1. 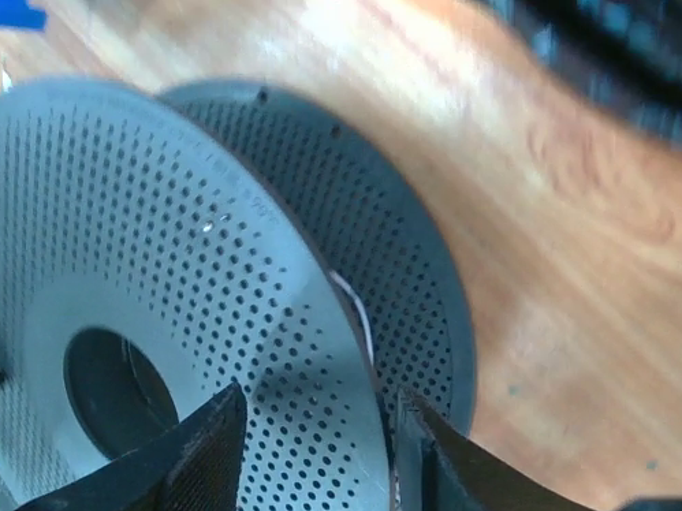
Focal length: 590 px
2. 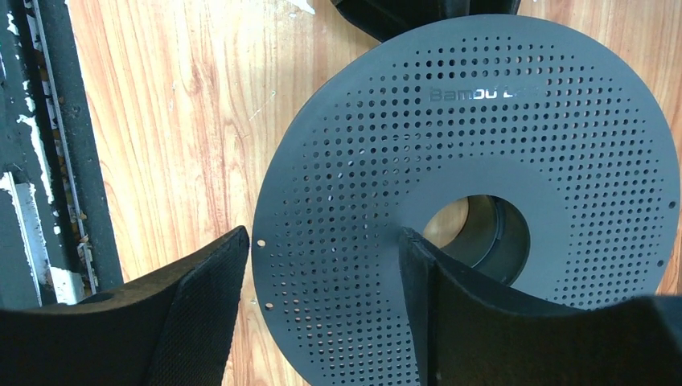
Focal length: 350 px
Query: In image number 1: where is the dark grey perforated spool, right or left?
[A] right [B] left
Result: B
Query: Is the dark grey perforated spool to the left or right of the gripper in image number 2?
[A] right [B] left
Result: A
